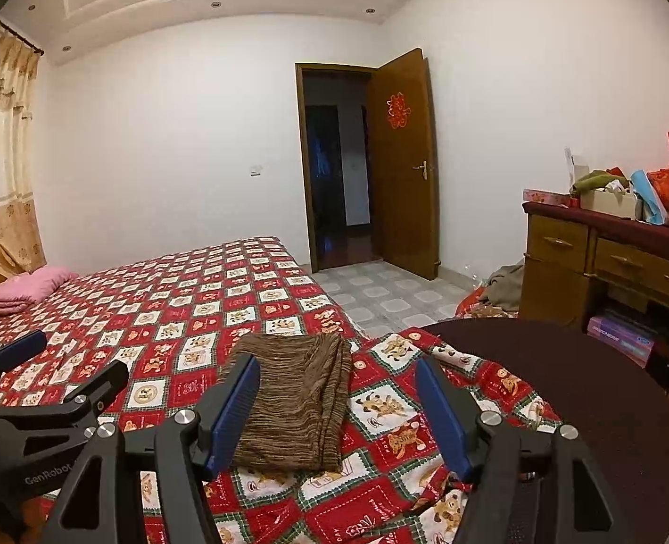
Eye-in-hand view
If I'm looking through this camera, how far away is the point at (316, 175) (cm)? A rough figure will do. About 312 centimetres.
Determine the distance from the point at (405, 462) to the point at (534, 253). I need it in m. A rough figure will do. Looks like 1.05 metres.
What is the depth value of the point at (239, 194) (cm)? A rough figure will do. Roughly 238 centimetres from the viewpoint.
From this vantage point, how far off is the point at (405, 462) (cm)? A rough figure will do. That's 26 centimetres.
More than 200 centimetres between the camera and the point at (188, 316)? no
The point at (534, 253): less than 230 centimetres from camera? yes
